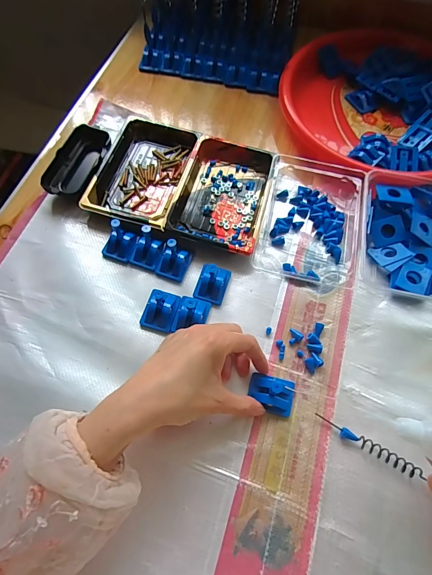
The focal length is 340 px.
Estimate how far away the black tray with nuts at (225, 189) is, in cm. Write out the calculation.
Endpoints: (236, 144), (209, 242)
Physical span ≈ 12.9 cm
Span in the image = √((236 − 209)² + (242 − 144)²) = 102 px
Depth = focal length × physical span / span in the image = 340 × 12.9 / 102 = 43.0 cm
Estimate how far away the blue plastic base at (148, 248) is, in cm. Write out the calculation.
Endpoints: (149, 226), (135, 266)
Physical span ≈ 4.8 cm
Span in the image = √((149 − 135)² + (266 − 226)²) = 42 px
Depth = focal length × physical span / span in the image = 340 × 4.8 / 42 = 38.9 cm
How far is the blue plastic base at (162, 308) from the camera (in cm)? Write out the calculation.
Endpoints: (166, 292), (153, 331)
Physical span ≈ 4.5 cm
Span in the image = √((166 − 153)² + (331 − 292)²) = 41 px
Depth = focal length × physical span / span in the image = 340 × 4.5 / 41 = 37.3 cm
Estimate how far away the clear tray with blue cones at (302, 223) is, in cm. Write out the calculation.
Endpoints: (325, 163), (299, 281)
Physical span ≈ 15.0 cm
Span in the image = √((325 − 299)² + (281 − 163)²) = 121 px
Depth = focal length × physical span / span in the image = 340 × 15.0 / 121 = 42.1 cm
